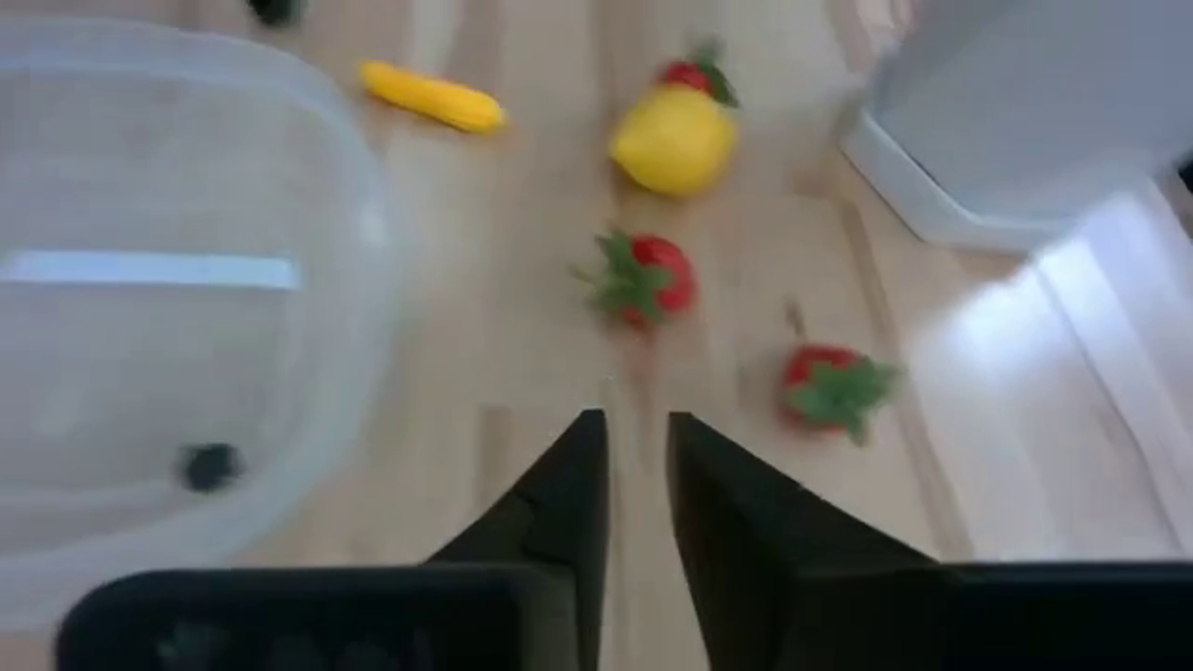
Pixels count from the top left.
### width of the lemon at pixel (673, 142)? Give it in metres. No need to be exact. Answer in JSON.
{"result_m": 0.05}

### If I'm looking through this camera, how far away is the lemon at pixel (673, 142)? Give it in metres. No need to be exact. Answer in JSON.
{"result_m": 0.25}

